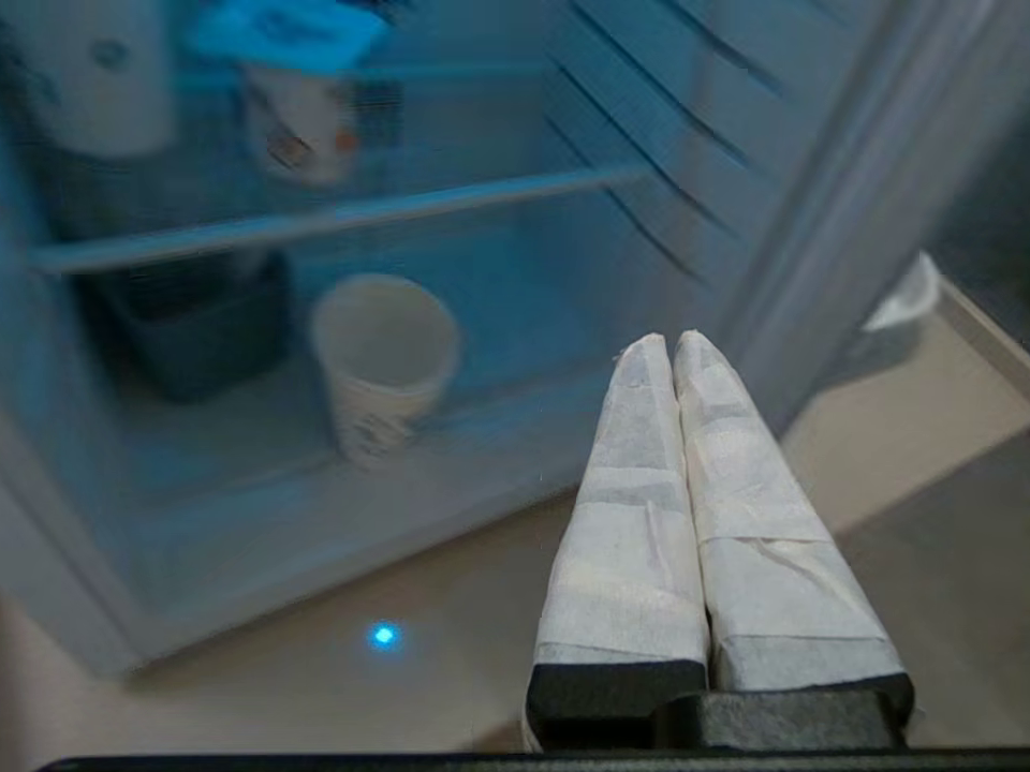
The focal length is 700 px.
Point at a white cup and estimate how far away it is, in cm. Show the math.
Pixel: (385, 366)
Edge pixels: (368, 274), (411, 435)
Span in pixels = sqrt((411 - 368)^2 + (435 - 274)^2) = 167 px
Real span ≈ 9.0 cm
Distance from the camera = focal length * real span / span in pixels = 700 * 9.0 / 167 = 37.7 cm
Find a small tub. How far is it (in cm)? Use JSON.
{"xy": [299, 122], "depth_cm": 29.3}
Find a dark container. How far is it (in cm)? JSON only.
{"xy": [191, 332], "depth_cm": 36.6}
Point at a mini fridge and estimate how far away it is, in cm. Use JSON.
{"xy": [245, 471], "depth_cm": 39.4}
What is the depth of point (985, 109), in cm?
25.4
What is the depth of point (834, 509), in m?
0.578
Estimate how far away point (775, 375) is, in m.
0.368
